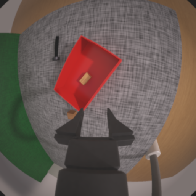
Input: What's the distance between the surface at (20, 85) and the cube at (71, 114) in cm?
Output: ~52.0 cm
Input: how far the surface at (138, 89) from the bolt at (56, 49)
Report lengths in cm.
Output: Looks like 32.8 cm.
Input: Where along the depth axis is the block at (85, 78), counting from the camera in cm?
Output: Somewhere near 26.6 cm.
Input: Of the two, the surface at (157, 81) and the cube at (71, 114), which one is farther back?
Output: It would be the cube at (71, 114).
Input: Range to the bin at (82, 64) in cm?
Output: The bin at (82, 64) sits about 26.5 cm away.
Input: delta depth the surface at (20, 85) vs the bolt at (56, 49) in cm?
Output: by 18.1 cm
